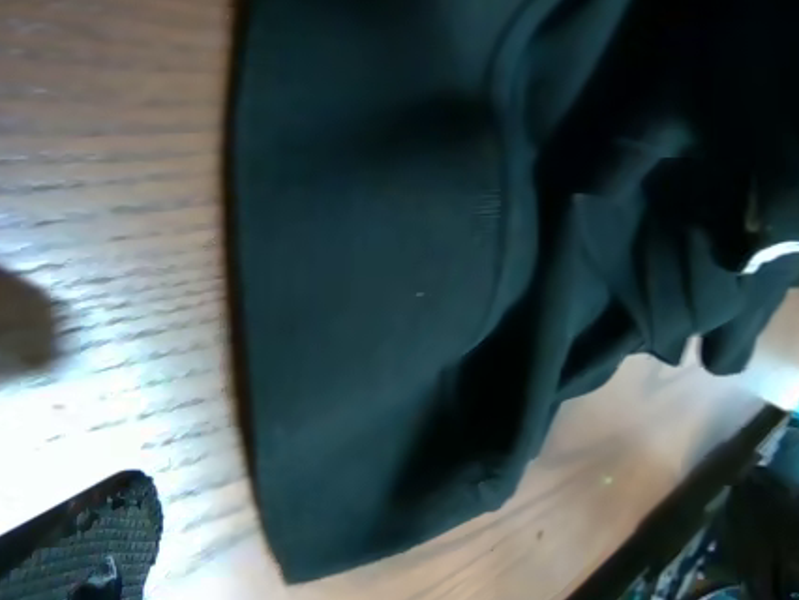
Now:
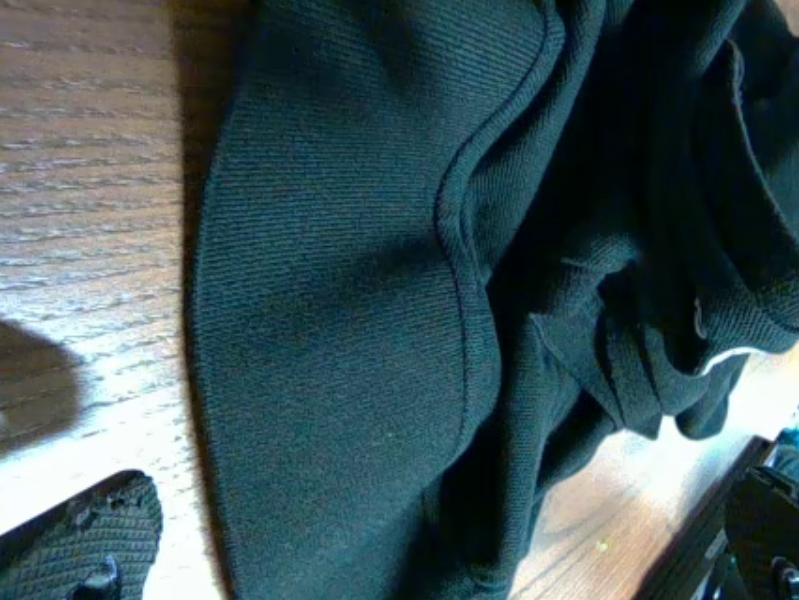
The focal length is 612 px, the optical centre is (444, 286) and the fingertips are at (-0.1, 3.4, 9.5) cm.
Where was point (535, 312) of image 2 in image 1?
[580, 193]
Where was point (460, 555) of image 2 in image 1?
[473, 441]
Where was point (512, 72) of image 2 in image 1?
out of view
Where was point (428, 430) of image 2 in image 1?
[458, 296]
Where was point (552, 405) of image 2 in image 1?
[583, 304]
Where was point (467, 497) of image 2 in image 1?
[488, 383]
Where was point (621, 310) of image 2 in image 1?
[665, 210]
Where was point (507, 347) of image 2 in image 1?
[545, 230]
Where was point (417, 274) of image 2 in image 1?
[461, 133]
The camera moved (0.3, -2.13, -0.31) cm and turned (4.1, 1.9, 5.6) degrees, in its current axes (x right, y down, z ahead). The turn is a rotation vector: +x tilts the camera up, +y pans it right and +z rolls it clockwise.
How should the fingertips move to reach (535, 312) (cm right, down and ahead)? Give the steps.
Match in image 1: (580, 193)
Lens distortion: small
Without the rotation = (580, 193) rotated by (-4.1, -1.9, -5.6) degrees = (550, 226)
Parallax in y = 226 - 312 = -86 px
Pixels from centre = 226 - 286 = -60 px
Depth = (focal length * move down - pixels from centre * move ahead) / parallax = (612 * (-2.13) - (-60) * (-0.31)) / (-86) = (-1303.56 - 18.6) / (-86) = -1322.16 / (-86) = 15.4 cm
Right of the camera = (x - centre x) * depth / focal length = (535 - 444) * 15.4 / 612 = 2.3 cm
Down from the camera = (y - centre y) * depth / focal length = (312 - 286) * 15.4 / 612 = 0.7 cm
From the fingertips = (right, down, depth) - fingertips = (2.3, 0.7, 15.4) - (-0.1, 3.4, 9.5) = (2.4, -2.7, 5.9) cm
Between the fingers? no
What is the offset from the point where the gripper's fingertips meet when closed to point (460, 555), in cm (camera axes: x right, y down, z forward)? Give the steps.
Match in image 1: (473, 441)
Lens distortion: small
Without the rotation = (473, 441) rotated by (-4.1, -1.9, -5.6) degrees = (471, 486)
Parallax in y = 486 - 555 = -69 px
Pixels from centre = 486 - 286 = 200 px
Depth = (focal length * move down - pixels from centre * move ahead) / parallax = (612 * (-2.13) - 200 * (-0.31)) / (-69) = (-1303.56 - (-62)) / (-69) = -1241.56 / (-69) = 18.0 cm
Right of the camera = (x - centre x) * depth / focal length = (460 - 444) * 18.0 / 612 = 0.5 cm
Down from the camera = (y - centre y) * depth / focal length = (555 - 286) * 18.0 / 612 = 7.9 cm
From the fingertips = (right, down, depth) - fingertips = (0.5, 7.9, 18.0) - (-0.1, 3.4, 9.5) = (0.6, 4.5, 8.5) cm
Between the fingers? no
